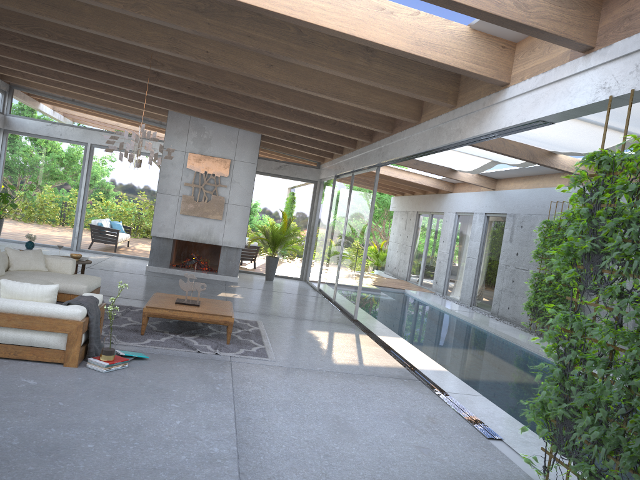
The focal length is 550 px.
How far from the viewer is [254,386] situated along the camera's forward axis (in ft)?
17.0

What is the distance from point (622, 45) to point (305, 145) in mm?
8676

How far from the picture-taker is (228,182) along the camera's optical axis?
12.2m

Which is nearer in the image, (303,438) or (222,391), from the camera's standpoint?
(303,438)

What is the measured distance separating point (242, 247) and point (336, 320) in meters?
3.74

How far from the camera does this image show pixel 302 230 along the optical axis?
48.5 feet

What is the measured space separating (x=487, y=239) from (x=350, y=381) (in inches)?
370

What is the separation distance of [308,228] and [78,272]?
20.2 ft

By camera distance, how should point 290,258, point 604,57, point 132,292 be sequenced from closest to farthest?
point 604,57, point 132,292, point 290,258

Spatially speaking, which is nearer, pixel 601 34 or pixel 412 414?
pixel 601 34

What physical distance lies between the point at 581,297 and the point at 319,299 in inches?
327

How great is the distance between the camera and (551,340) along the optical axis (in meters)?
3.84

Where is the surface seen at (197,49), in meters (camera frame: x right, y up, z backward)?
(-1.52, 2.35, -6.86)

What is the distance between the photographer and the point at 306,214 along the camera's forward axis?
14761 millimetres

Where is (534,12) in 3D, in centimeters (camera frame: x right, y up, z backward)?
(149, 158, -385)

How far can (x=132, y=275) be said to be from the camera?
11.1 m

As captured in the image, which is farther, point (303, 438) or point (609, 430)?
point (303, 438)

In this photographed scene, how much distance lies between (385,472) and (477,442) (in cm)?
120

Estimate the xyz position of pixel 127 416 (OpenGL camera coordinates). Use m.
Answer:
(-1.40, -1.29, -4.04)

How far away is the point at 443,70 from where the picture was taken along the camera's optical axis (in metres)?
6.21

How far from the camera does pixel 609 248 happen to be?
337 cm

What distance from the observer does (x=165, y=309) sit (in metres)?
6.45

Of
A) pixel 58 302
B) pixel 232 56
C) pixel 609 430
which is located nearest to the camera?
pixel 609 430
